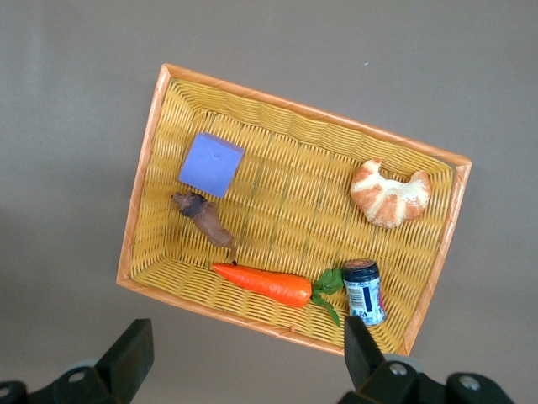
**Question:** Does the small dark can measure less than 8 cm from side to side?
**Answer:** yes

**Question:** I'm curious how wide the purple block is.
**Answer:** That'd be about 5.9 cm.

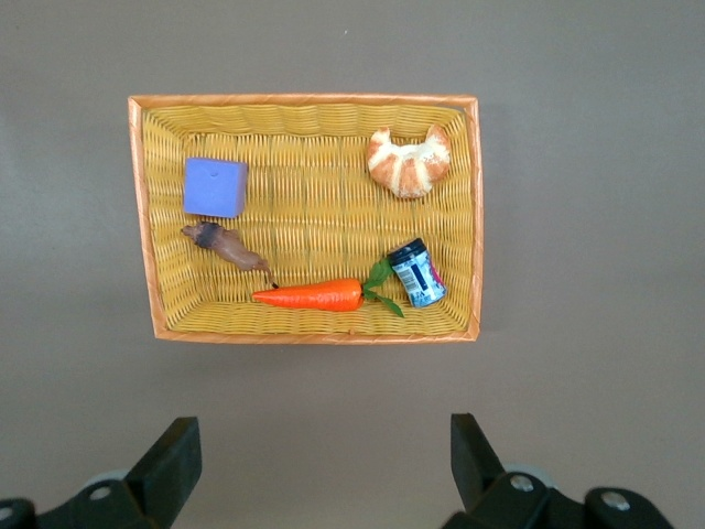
**Question:** Does the orange woven tray measure less than 19 cm from side to side?
**Answer:** no

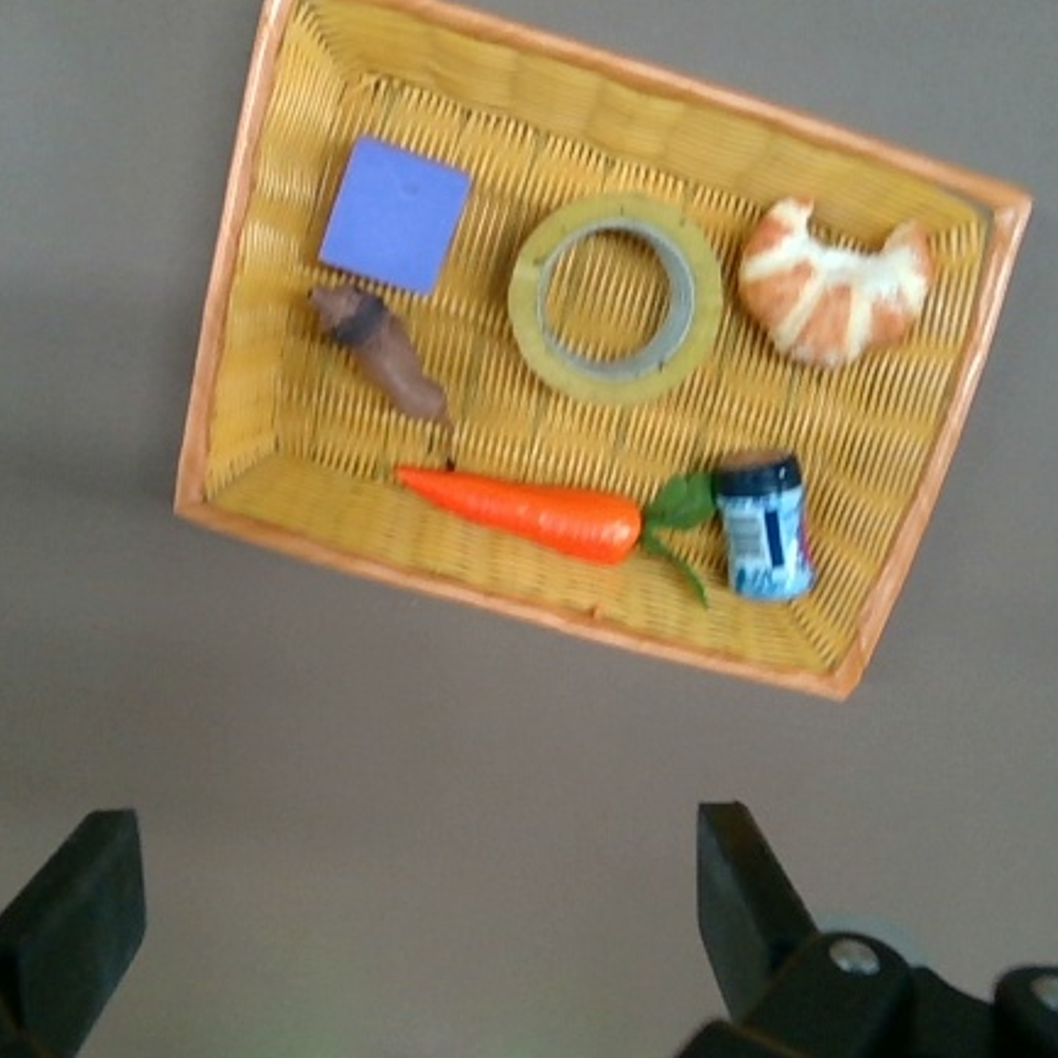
**Question:** Does the tape measure less than 26 cm from side to side?
**Answer:** yes

